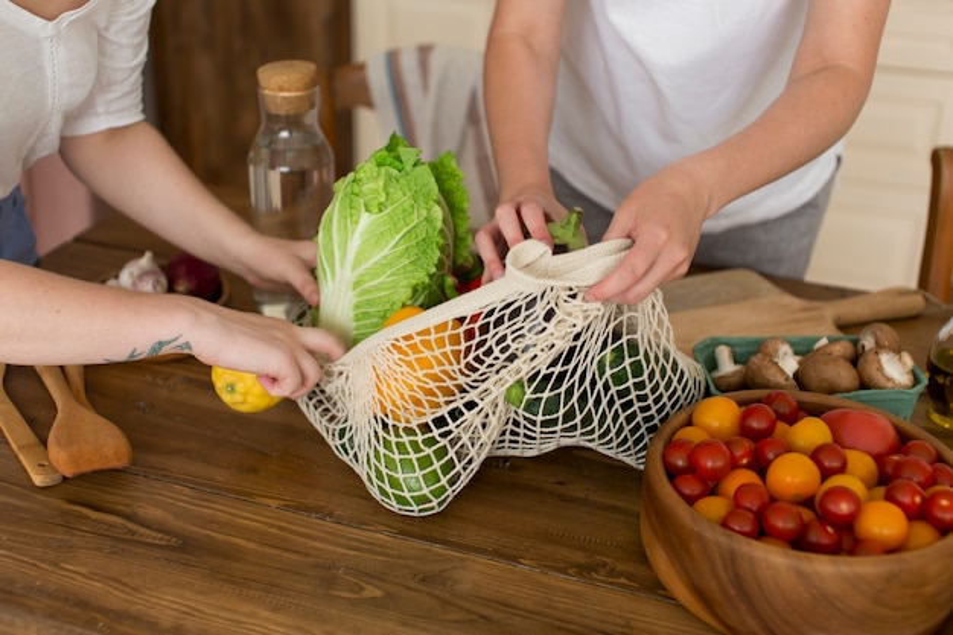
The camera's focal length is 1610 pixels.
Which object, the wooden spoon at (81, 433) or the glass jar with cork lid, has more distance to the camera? the glass jar with cork lid
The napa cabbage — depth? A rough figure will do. about 1.5 metres
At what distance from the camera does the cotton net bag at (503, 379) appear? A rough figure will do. about 1.4 metres
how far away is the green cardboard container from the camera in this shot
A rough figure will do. about 1.6 metres
